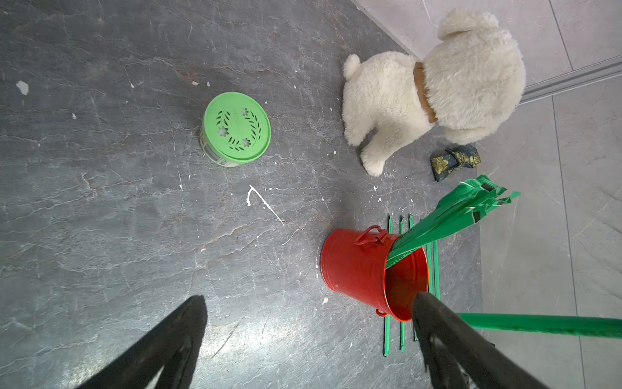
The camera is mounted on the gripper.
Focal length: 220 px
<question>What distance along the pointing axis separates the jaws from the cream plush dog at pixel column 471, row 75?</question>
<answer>22.0 cm.</answer>
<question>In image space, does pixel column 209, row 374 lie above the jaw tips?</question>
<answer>No.</answer>
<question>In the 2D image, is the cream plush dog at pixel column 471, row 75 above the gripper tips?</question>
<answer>Yes.</answer>
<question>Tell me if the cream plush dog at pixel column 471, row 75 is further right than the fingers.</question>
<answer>Yes.</answer>
